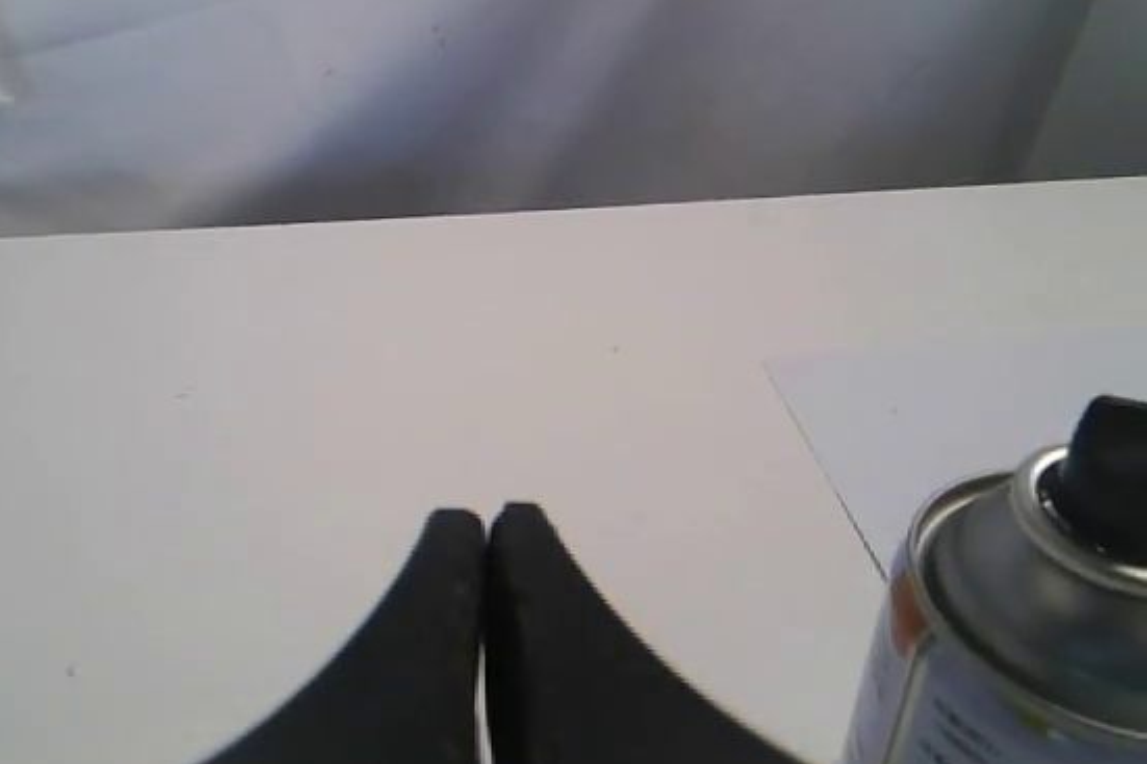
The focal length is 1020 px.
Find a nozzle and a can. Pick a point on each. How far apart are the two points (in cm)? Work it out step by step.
Nozzle: pixel (1110, 467), depth ≈ 14.8 cm
Can: pixel (1012, 694), depth ≈ 15.4 cm
Difference across the image ≈ 3.6 cm
Depth difference = 15.4 − 14.8 = 0.6 cm
Total distance = √(difference across the image² + depth difference²) = √(3.6² + 0.6²) = 3.6 cm
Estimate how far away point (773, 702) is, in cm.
30.6
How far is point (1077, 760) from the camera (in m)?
0.151
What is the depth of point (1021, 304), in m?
0.482
